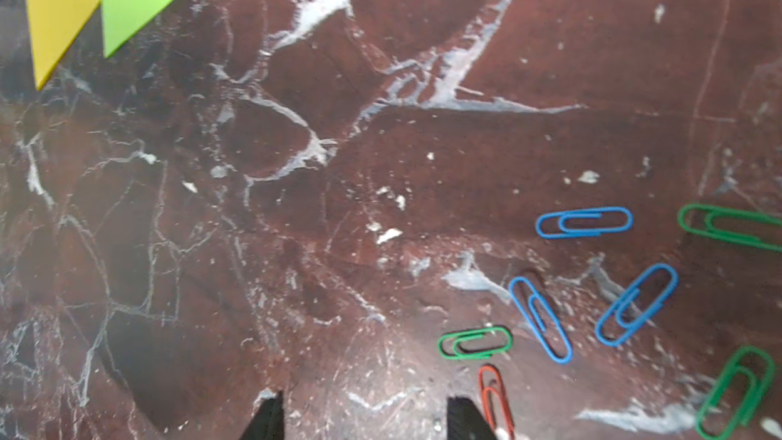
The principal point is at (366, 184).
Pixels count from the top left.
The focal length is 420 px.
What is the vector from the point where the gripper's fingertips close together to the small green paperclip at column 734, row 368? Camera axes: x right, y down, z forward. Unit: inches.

(4.0, -0.1, 0.8)

